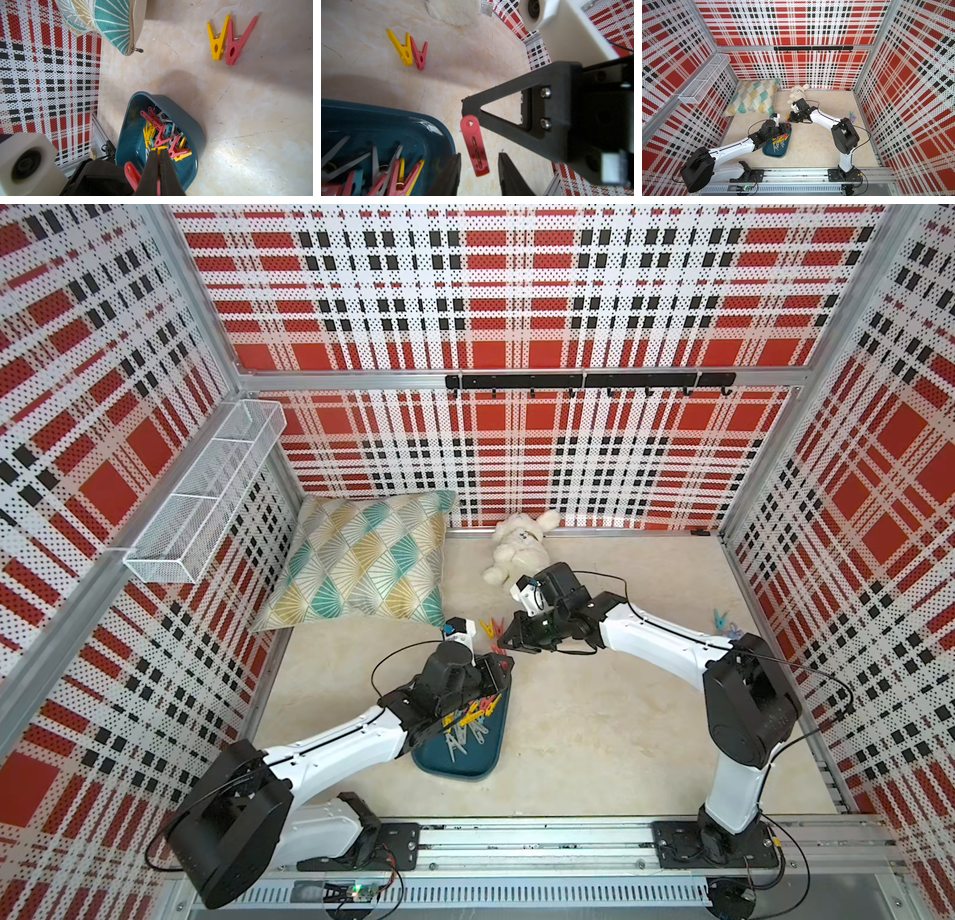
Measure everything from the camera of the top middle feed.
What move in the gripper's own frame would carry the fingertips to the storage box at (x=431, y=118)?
left: 5.6 centimetres / up: 0.9 centimetres / forward: 4.1 centimetres

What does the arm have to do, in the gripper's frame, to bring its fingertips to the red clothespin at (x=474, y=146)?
left: 0.4 centimetres / up: 2.4 centimetres / back: 0.8 centimetres

